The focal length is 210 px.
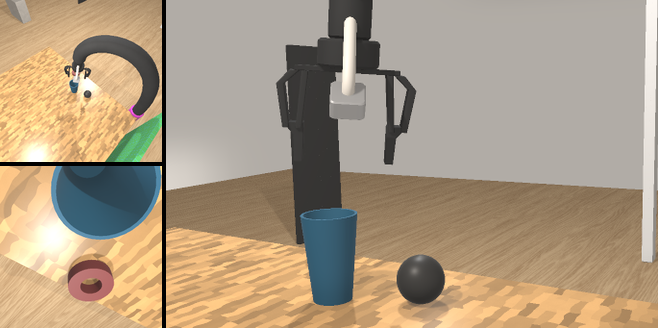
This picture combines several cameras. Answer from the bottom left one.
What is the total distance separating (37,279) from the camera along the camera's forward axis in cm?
110.6

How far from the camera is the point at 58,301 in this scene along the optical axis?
1222 millimetres

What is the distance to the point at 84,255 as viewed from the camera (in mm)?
285

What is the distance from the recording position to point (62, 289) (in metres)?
1.17

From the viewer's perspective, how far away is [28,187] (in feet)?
0.74

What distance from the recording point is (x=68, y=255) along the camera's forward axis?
0.28 m

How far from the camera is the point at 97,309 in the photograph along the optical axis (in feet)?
4.26

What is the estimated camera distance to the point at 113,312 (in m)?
1.33

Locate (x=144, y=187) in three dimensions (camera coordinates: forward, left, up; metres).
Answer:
(0.143, -0.043, 0.040)

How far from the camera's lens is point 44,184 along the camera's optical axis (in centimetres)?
22.6
